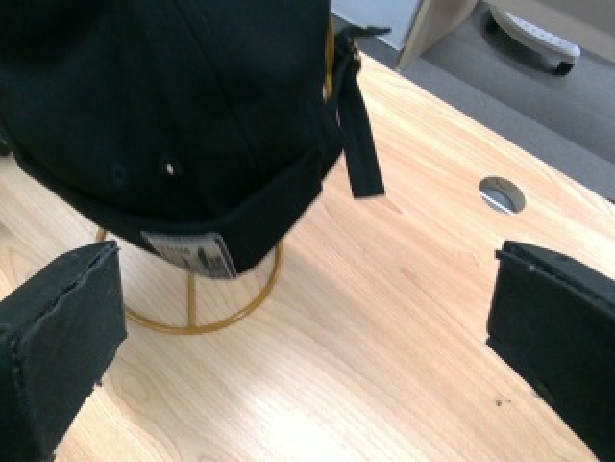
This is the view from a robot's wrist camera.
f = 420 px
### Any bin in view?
No.

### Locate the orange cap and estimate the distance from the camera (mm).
No orange cap in this image.

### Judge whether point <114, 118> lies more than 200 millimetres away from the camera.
No.

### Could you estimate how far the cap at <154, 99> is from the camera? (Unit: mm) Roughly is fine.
136 millimetres.

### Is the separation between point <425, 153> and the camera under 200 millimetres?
No.

